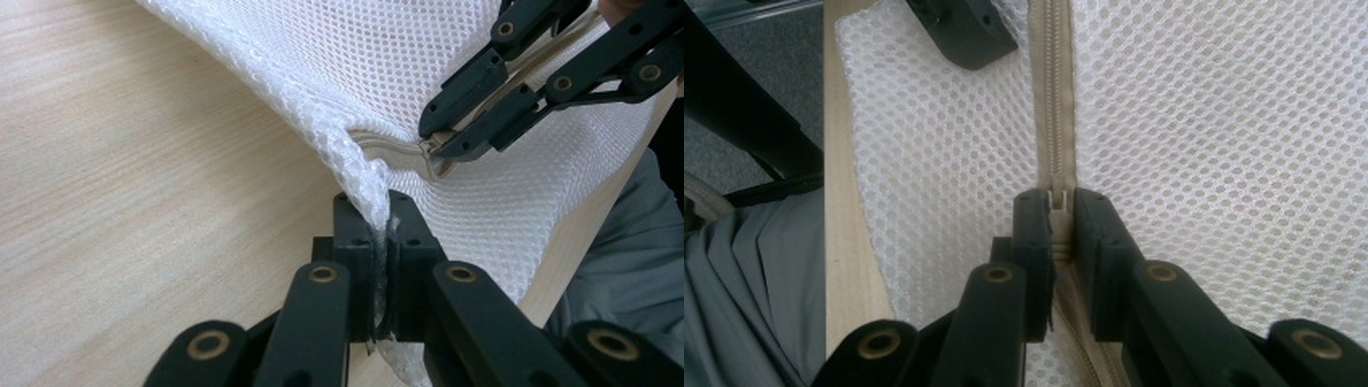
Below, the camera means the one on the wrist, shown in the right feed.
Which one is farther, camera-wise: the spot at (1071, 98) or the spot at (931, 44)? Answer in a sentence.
The spot at (931, 44) is deeper.
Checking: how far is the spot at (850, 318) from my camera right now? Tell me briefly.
12.5cm.
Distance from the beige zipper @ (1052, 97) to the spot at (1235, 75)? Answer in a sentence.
I get 5.6cm.
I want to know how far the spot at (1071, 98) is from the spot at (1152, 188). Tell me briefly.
About 3.4cm, straight-line.
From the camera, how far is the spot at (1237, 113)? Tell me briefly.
Approximately 11.1cm.
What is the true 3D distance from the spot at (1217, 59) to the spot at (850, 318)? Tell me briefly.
Straight line: 14.7cm.
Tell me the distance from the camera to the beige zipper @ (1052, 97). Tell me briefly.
Roughly 9.6cm.
